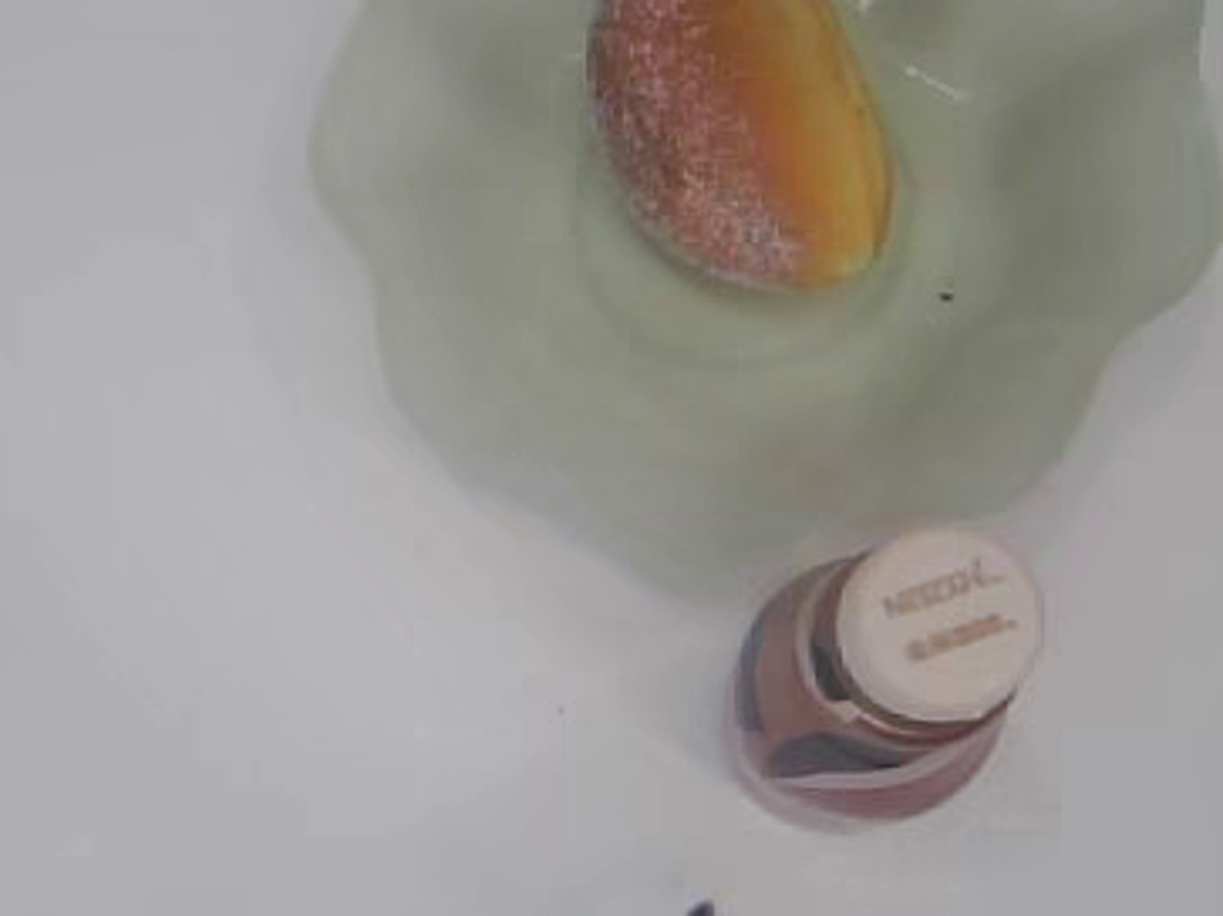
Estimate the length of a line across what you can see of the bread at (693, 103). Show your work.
Real size ≈ 6.4 cm
Endpoints: (603, 142), (848, 37)
Size in the image = √((848 − 603)² + (142 − 37)²) = 267 px
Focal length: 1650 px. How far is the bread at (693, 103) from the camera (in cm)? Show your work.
Depth = focal length × real size ÷ size in the image = 1650 × 6.4 ÷ 267 = 39.6 cm
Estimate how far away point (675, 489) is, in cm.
42.4
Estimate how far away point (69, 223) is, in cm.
48.5
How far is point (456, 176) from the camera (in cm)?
44.6
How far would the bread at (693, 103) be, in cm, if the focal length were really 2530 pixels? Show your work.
Depth = focal length × real size ÷ size in the image = 2530 × 6.4 ÷ 267 = 60.6 cm
